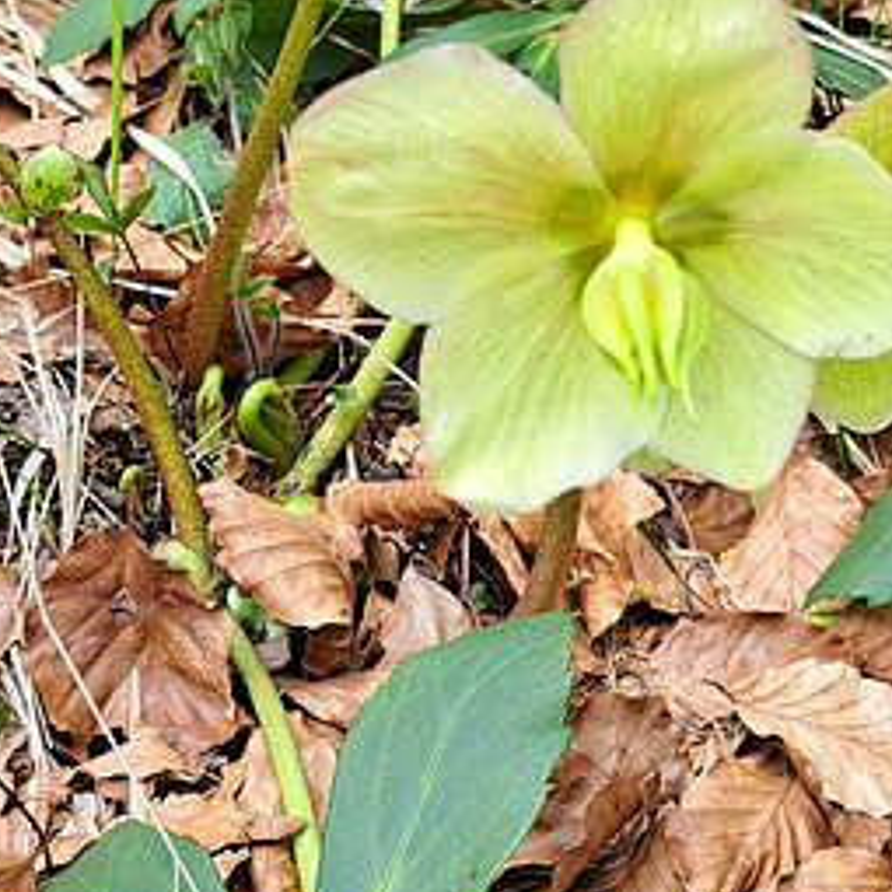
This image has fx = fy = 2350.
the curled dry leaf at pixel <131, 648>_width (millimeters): 31
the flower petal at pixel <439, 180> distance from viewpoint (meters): 0.220
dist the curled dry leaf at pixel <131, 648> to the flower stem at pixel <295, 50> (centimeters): 8.0
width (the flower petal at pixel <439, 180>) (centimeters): 2.4
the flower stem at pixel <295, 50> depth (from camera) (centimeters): 29.5
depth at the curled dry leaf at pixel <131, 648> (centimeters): 30.7
